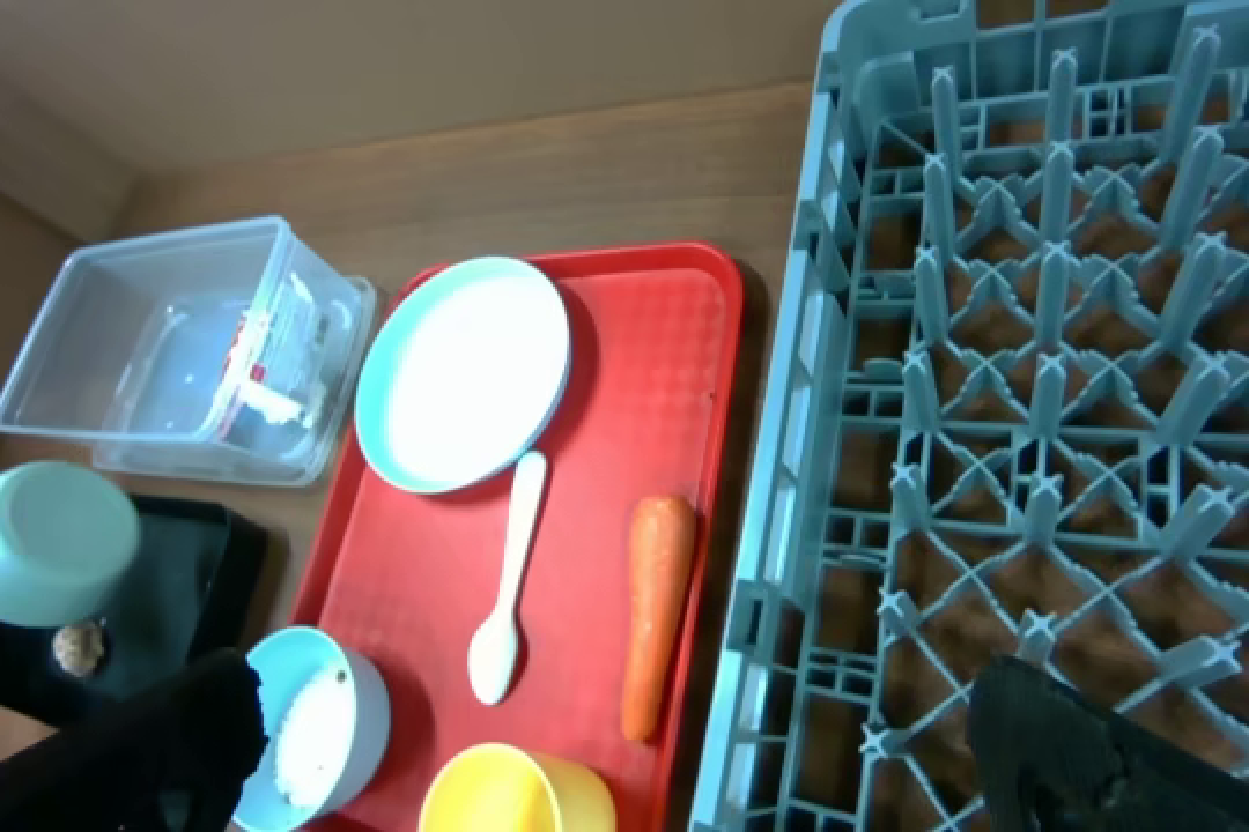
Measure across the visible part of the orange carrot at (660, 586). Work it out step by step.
Actual span ≈ 12.0 cm
Edges: (654, 730), (664, 499)
Span in the image = √((664 - 654)² + (730 - 499)²) = 231 px
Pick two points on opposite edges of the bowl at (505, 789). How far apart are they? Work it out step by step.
Actual span ≈ 8.8 cm
Edges: (431, 788), (604, 788)
Span in the image = 604 - 431 = 173 px
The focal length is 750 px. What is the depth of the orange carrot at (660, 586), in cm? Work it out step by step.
Depth = focal length × actual span / span in the image = 750 × 12.0 / 231 = 39.0 cm
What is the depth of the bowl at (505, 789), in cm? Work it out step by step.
Depth = focal length × actual span / span in the image = 750 × 8.8 / 173 = 38.2 cm
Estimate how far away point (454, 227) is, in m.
0.628
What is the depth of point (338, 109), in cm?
69.5
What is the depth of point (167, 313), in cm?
75.4
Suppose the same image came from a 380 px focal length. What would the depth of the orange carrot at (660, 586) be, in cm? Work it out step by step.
Depth = focal length × actual span / span in the image = 380 × 12.0 / 231 = 19.7 cm
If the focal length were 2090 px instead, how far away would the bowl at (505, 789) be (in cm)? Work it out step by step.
Depth = focal length × actual span / span in the image = 2090 × 8.8 / 173 = 106.3 cm
